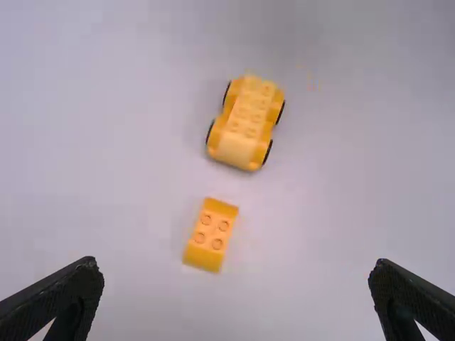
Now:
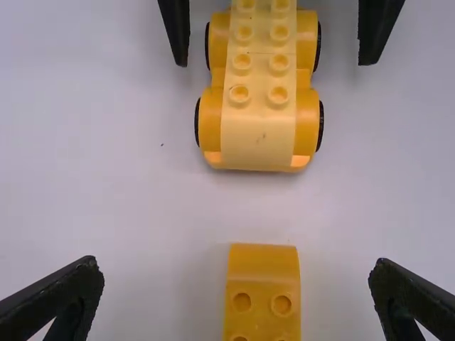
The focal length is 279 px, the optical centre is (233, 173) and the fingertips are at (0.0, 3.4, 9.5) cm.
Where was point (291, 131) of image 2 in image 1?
[252, 149]
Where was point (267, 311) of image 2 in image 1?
[216, 226]
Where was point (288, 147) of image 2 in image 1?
[249, 157]
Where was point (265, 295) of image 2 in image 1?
[218, 220]
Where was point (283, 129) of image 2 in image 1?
[249, 148]
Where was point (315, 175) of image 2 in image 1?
[260, 176]
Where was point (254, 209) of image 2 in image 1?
[225, 184]
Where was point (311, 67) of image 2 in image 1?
[273, 122]
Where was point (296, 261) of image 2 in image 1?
[237, 212]
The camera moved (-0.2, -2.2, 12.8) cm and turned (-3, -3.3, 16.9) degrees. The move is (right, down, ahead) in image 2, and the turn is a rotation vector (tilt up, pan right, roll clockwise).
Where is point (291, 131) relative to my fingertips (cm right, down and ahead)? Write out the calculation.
Match in image 1: (252, 149)
Lens distortion: small
Corrected for the turn = (252, 149) rotated by (3, 3.3, -16.9) degrees = (258, 127)
Parallax in x = 258 − 291 = -33 px
Pixels from centre = 258 − 233 = 25 px
Depth = (focal length × move right − pixels from centre × move ahead) / parallax = (279 × (-0.2) − 25 × 12.8) / (-33) = (-55.8 − 320) / (-33) = -375.8 / (-33) = 11.4 cm
Right of the camera = (x − centre x) × depth / focal length = (291 − 233) × 11.4 / 279 = 2.4 cm
Down from the camera = (y − centre y) × depth / focal length = (131 − 173) × 11.4 / 279 = -1.7 cm
Offset = (right, down, depth) − fingertips = (2.4, -1.7, 11.4) − (0.0, 3.4, 9.5) = (2.4, -5.1, 1.9) cm
Between the fingers? no
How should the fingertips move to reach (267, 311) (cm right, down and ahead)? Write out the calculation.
Match in image 1: (216, 226)
Lens distortion: small
Corrected for the turn = (216, 226) rotated by (3, 3.3, -16.9) degrees = (246, 211)
Parallax in y = 211 − 311 = -100 px
Pixels from centre = 211 − 173 = 38 px
Depth = (focal length × move down − pixels from centre × move ahead) / parallax = (279 × (-2.2) − 38 × 12.8) / (-100) = (-613.8 − 486.4) / (-100) = -1100.2 / (-100) = 11.0 cm
Right of the camera = (x − centre x) × depth / focal length = (267 − 233) × 11.0 / 279 = 1.3 cm
Down from the camera = (y − centre y) × depth / focal length = (311 − 173) × 11.0 / 279 = 5.4 cm
Offset = (right, down, depth) − fingertips = (1.3, 5.4, 11.0) − (0.0, 3.4, 9.5) = (1.3, 2.0, 1.5) cm
Between the fingers? no
